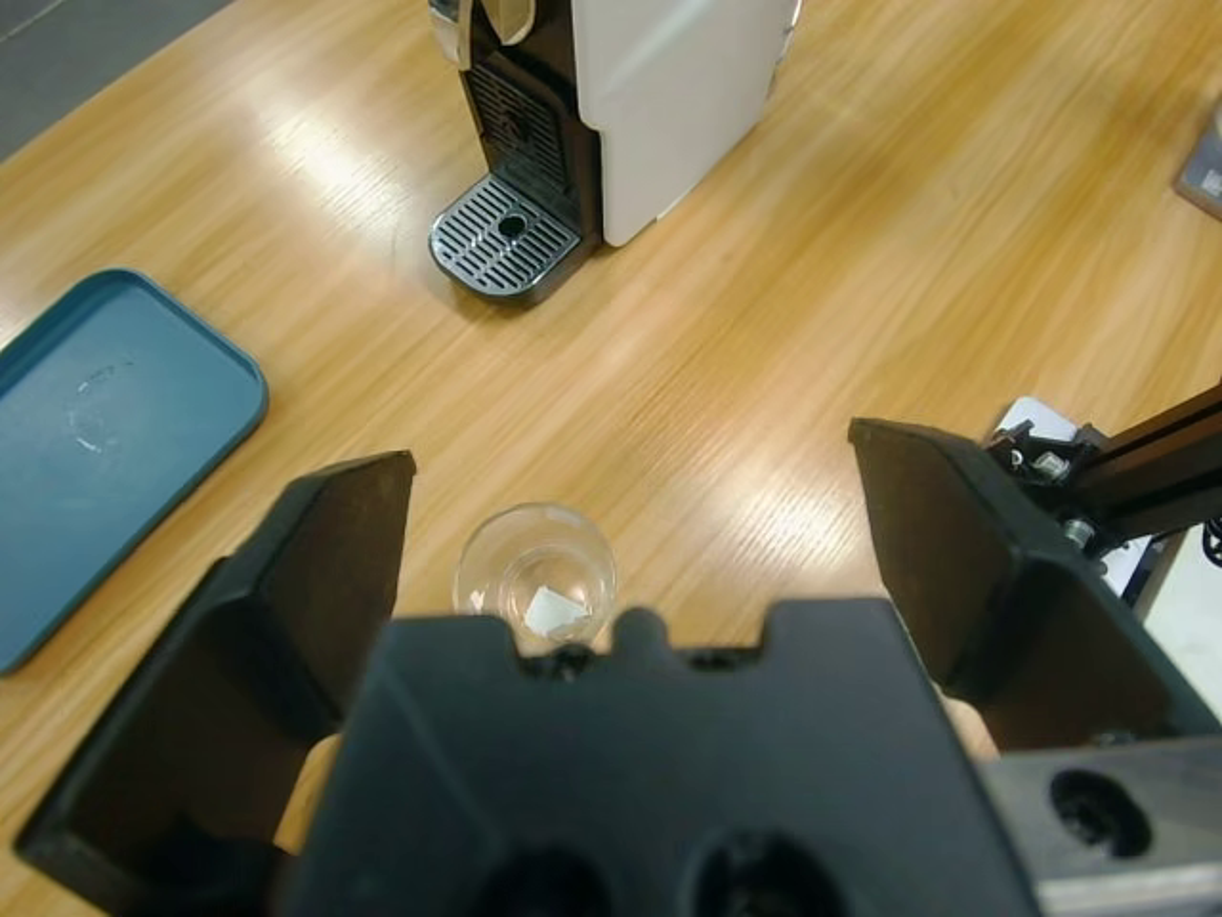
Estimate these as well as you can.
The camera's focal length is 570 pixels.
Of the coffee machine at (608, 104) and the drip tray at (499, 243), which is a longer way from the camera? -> the drip tray
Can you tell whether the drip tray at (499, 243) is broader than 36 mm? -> yes
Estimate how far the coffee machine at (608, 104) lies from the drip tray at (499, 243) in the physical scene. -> 11.7 cm
